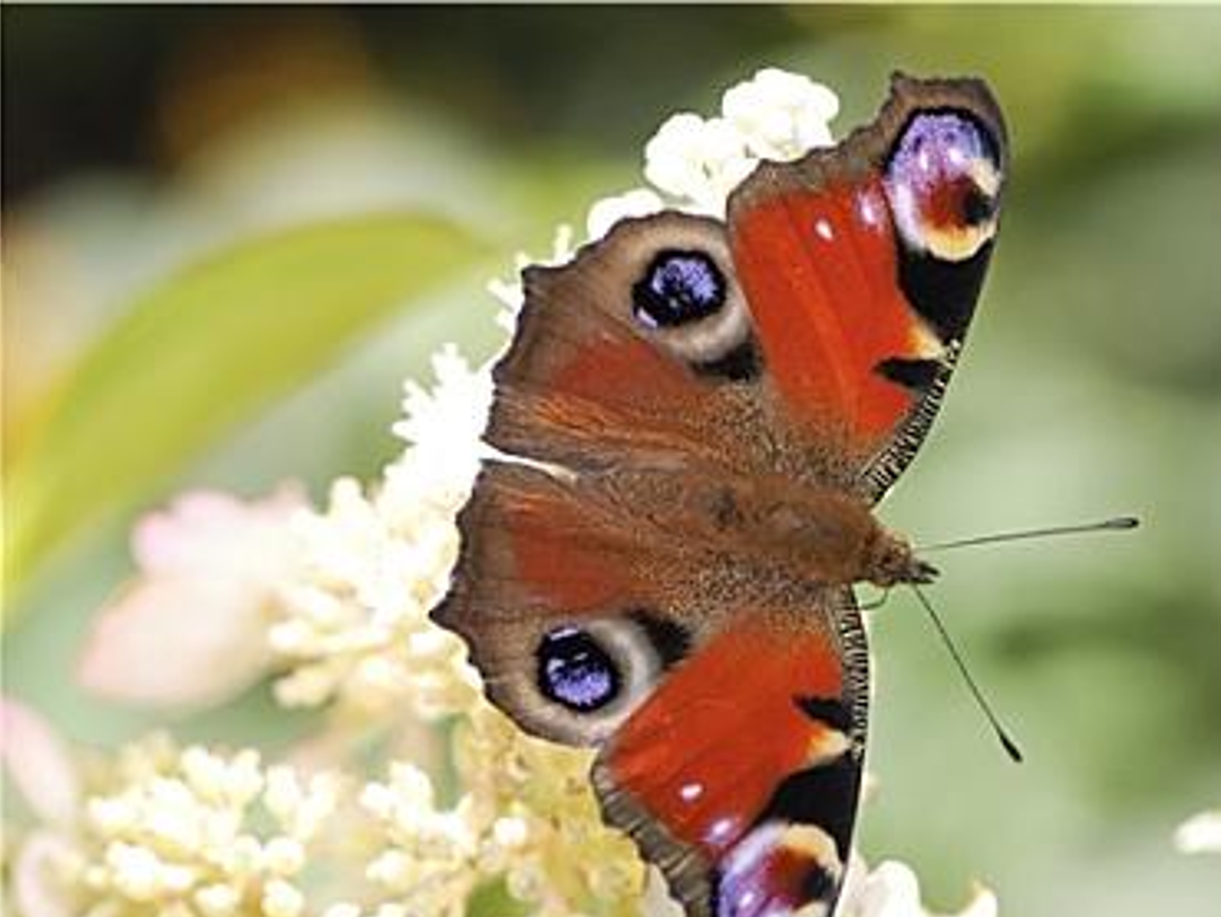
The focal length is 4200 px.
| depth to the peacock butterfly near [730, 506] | 10 in |
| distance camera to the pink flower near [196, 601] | 11 in |
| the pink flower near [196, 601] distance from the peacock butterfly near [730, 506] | 2 in |
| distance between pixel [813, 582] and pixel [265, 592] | 2 in |
